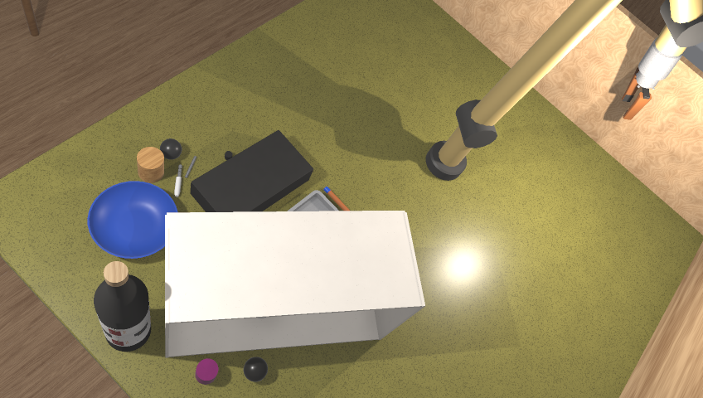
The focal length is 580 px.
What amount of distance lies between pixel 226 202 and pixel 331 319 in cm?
30.4

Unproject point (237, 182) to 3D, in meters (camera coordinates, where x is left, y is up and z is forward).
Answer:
(0.226, 0.032, 1.143)

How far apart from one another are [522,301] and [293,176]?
0.571m

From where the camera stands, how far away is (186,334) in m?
1.031

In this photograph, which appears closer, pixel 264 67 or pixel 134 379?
pixel 134 379

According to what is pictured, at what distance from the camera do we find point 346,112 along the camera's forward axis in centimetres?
136.5

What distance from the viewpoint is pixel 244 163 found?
3.830 feet

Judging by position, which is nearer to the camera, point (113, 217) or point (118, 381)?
point (118, 381)

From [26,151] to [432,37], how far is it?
1261 millimetres

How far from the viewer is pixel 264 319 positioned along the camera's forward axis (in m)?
1.082

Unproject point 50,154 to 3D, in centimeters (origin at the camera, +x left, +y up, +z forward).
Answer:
(58.5, 8.6, 111.7)

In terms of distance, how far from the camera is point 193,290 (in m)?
0.845

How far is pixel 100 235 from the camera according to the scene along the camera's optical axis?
105.6cm

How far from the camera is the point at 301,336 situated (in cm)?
108.7

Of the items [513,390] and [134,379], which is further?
[513,390]

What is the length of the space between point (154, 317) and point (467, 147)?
0.714 m

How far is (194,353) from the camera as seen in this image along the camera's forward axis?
40.16 inches
